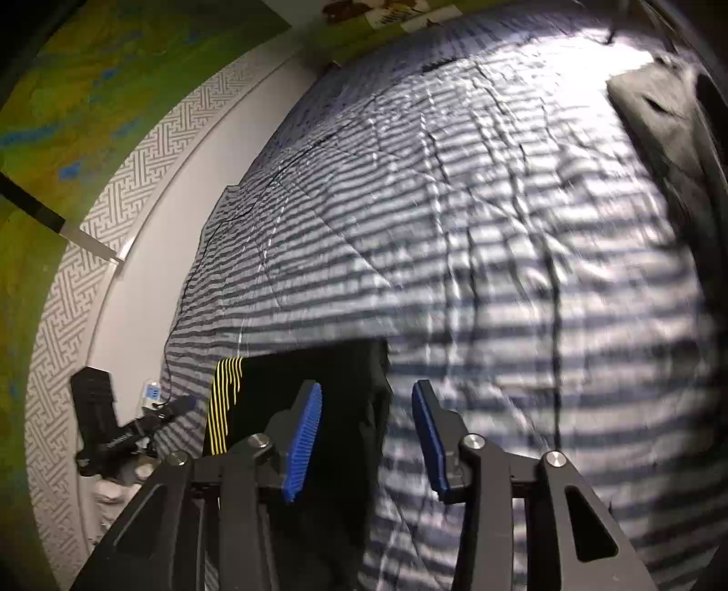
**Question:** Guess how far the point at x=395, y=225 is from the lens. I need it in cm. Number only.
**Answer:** 25.2

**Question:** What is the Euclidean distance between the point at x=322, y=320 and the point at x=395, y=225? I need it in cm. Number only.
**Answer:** 11.2

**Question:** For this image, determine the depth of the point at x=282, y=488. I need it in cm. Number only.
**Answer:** 6.0

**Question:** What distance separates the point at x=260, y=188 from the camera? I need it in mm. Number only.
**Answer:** 589

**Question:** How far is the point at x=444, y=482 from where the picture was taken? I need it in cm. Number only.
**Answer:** 6.5

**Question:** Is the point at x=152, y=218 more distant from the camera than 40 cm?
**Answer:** yes

